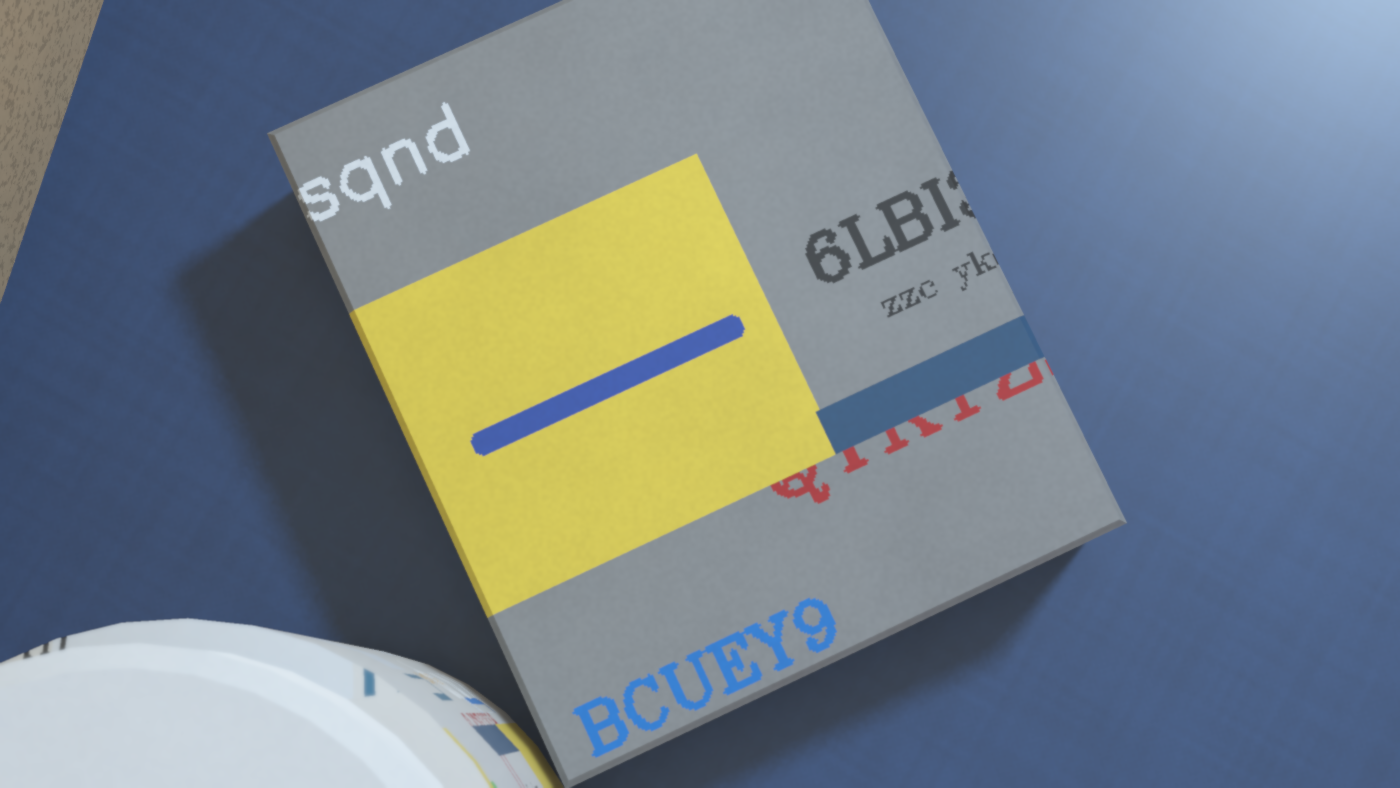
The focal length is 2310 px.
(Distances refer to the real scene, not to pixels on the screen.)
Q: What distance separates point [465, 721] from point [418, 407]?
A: 57 mm
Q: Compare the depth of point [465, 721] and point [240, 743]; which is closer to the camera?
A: Point [240, 743]
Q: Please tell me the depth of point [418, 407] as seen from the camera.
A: 276 mm
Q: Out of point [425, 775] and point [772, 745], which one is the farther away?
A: Point [772, 745]
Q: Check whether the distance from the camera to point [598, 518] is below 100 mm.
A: No
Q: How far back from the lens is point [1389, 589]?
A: 302 mm
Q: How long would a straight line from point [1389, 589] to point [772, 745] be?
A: 83 mm
